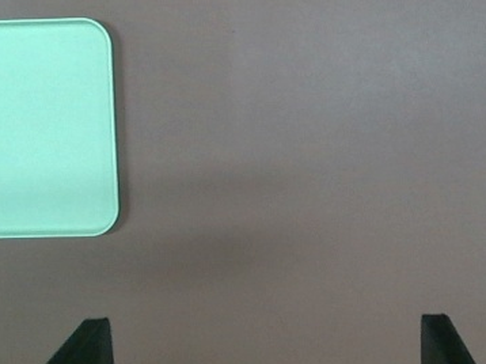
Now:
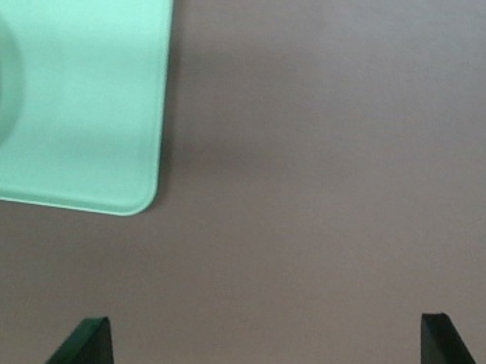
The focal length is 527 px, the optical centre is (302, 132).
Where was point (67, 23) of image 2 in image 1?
[35, 90]
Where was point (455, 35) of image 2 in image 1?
[332, 50]
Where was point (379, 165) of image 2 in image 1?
[293, 161]
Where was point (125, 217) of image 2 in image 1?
[94, 238]
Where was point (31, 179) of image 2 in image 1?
[20, 218]
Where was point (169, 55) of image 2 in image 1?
[116, 101]
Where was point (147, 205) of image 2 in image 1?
[113, 225]
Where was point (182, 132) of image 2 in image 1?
[134, 160]
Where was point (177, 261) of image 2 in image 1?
[144, 269]
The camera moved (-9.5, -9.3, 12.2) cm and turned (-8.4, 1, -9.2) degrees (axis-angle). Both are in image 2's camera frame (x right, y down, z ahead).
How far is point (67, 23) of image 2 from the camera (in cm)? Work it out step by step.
Same point in image 1: (35, 90)
Lens distortion: small
Without the rotation = (35, 90) rotated by (8.4, -1, 9.2) degrees = (32, -35)
Shift in y = -35 - 23 = -58 px
Pixels from centre = -35 - 132 = -167 px
Depth = (focal length * move down - pixels from centre * move ahead) / shift = (527 * (-9.3) - (-167) * 12.2) / (-58) = (-4901.1 - (-2037.4)) / (-58) = -2863.7 / (-58) = 49.4 cm
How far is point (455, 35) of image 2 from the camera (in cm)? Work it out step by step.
Same point in image 1: (332, 50)
Lens distortion: small
Without the rotation = (332, 50) rotated by (8.4, -1, 9.2) degrees = (343, -26)
Shift in x = 343 - 455 = -112 px
Pixels from centre = 343 - 302 = 41 px
Depth = (focal length * move right - pixels from centre * move ahead) / shift = (527 * (-9.5) - 41 * 12.2) / (-112) = (-5006.5 - 500.2) / (-112) = -5506.7 / (-112) = 49.2 cm
